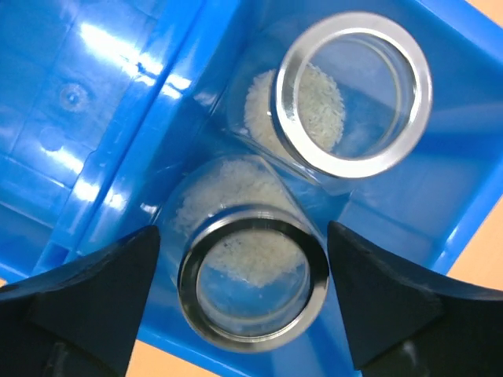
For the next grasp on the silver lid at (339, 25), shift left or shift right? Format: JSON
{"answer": "right"}
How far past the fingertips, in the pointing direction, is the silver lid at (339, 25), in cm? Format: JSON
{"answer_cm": 4.6}
